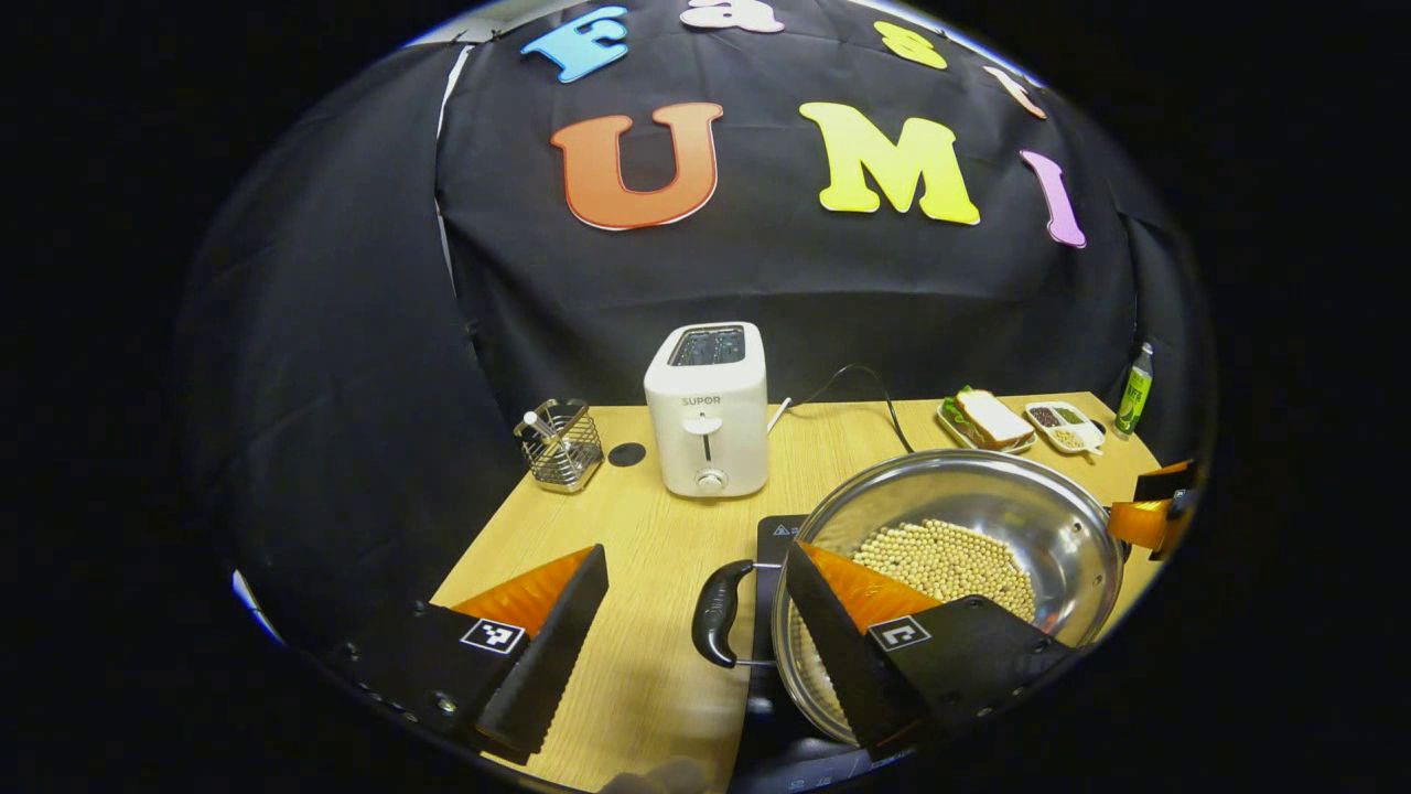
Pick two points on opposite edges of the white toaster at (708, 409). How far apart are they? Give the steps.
Real span: about 10.8 cm
Edge pixels: (650, 413), (766, 407)
Span in the image = sqrt((766 - 650)^2 + (413 - 407)^2) = 116 px
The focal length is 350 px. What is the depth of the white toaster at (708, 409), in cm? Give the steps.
Depth = focal length * real span / span in the image = 350 * 10.8 / 116 = 32.6 cm
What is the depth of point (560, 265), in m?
0.530
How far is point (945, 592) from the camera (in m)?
0.180
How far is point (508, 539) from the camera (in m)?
0.310
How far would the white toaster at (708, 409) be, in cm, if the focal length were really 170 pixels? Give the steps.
Depth = focal length * real span / span in the image = 170 * 10.8 / 116 = 15.8 cm
